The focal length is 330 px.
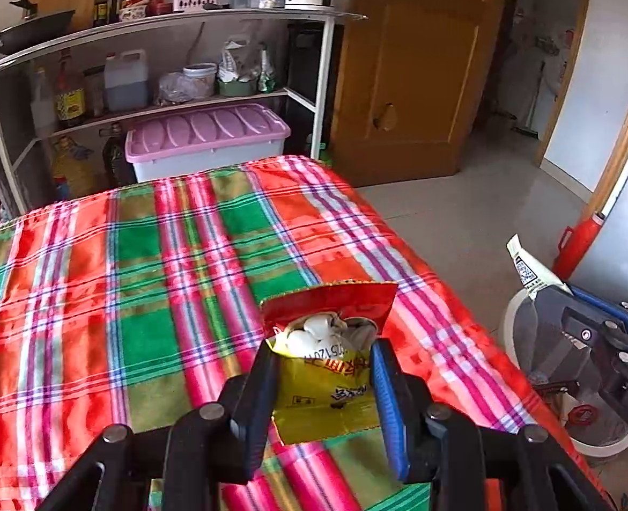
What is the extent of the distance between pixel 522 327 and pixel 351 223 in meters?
0.282

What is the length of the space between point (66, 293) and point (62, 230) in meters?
0.099

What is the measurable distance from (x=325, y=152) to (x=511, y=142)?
2209 mm

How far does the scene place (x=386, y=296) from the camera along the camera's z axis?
0.118 metres

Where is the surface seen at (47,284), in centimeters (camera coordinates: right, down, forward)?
(-23.8, 2.4, 22.3)

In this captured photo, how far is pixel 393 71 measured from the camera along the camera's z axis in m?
1.093

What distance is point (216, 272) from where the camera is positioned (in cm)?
26.1

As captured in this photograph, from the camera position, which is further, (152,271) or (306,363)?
(152,271)

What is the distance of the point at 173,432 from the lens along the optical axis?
2.48 inches

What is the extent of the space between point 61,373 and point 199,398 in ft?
0.357

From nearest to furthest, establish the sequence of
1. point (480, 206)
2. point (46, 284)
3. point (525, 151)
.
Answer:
1. point (46, 284)
2. point (480, 206)
3. point (525, 151)

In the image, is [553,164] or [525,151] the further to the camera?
[525,151]

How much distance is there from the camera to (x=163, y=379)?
0.612 ft

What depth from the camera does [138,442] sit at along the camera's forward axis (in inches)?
2.52

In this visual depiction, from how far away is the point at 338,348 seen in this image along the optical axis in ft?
0.348

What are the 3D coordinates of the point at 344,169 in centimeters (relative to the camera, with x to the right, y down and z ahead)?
(12.1, -35.0, 130.8)

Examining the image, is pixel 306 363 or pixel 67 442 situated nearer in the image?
pixel 306 363

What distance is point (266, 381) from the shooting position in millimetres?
91

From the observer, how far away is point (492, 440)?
0.209 ft

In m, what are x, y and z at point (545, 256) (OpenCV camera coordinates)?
(1.036, -0.002, 1.217)

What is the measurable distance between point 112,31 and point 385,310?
0.935 meters

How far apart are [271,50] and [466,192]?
1141mm

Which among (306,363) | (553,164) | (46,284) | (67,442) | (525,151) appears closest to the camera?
(306,363)
